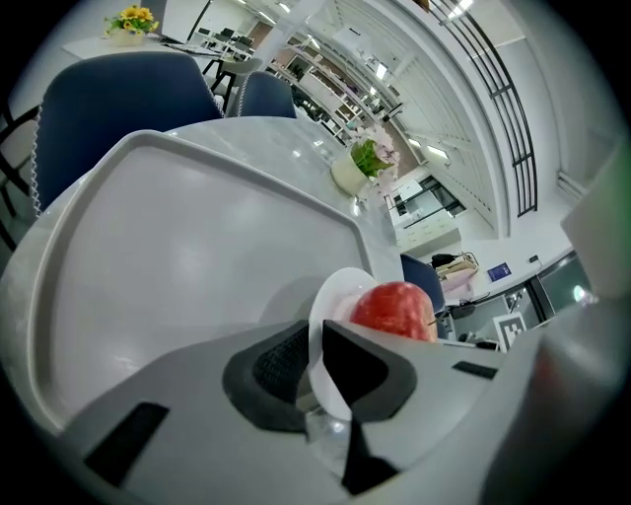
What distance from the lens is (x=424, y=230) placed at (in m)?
3.51

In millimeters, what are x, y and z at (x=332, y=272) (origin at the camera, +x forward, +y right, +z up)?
(217, 26, -33)

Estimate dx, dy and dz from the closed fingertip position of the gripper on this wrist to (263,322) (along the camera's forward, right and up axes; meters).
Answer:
(0.013, -0.054, -0.011)

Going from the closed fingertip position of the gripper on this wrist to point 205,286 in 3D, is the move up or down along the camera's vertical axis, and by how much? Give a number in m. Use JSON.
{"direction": "up", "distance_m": 0.024}

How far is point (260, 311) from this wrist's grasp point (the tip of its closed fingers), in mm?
59

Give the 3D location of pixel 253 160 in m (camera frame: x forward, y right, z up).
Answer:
(0.220, -0.103, 0.152)

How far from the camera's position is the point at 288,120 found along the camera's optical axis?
1.369 feet

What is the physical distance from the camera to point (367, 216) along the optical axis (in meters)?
0.48

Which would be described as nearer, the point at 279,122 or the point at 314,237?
the point at 314,237

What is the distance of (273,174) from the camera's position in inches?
9.47

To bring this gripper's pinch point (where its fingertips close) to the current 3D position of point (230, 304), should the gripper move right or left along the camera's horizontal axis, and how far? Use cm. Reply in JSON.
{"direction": "left", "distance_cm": 7.8}

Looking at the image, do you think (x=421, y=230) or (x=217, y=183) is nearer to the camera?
(x=217, y=183)

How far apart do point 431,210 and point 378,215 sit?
15.558ft

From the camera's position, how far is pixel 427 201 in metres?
4.16

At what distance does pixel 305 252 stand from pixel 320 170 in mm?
298

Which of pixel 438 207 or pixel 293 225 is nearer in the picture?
pixel 293 225

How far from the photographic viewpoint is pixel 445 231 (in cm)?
295.5

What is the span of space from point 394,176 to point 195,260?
47.4 centimetres

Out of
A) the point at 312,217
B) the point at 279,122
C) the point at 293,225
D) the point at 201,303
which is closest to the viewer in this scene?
the point at 201,303

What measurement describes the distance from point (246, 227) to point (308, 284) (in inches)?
3.76

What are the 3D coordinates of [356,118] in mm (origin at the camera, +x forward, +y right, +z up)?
(1912, 672, 2134)

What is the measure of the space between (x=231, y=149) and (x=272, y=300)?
9.31 inches

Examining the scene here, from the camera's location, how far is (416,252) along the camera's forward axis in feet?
11.52

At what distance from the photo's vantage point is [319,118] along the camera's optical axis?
12.172 ft

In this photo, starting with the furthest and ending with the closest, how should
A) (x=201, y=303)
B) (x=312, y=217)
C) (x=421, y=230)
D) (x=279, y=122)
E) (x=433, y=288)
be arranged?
(x=421, y=230) > (x=433, y=288) > (x=279, y=122) > (x=312, y=217) > (x=201, y=303)

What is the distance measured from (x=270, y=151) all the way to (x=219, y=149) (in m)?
0.11

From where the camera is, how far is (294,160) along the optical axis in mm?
312
